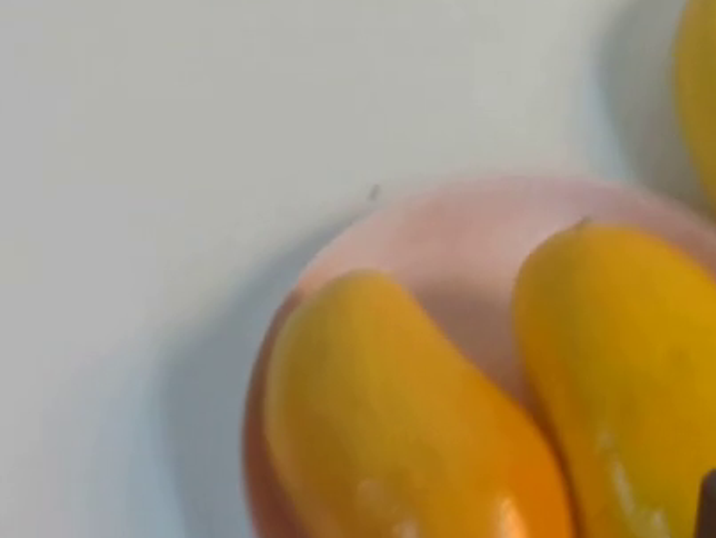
Q: I need to know which of the yellow fruit at 642,386 and point 464,206 is farther from the camera.
A: point 464,206
Q: Give me the range from the camera to point 688,125. I need it in m. Roughly is fine.
A: 0.38m
Q: Find the depth of point 432,480. I need it in m. Roughly is fine.
A: 0.26m
Q: Q: distance between point 464,206 and the yellow fruit at 642,386, in m? Roughly is fine.
A: 0.10m
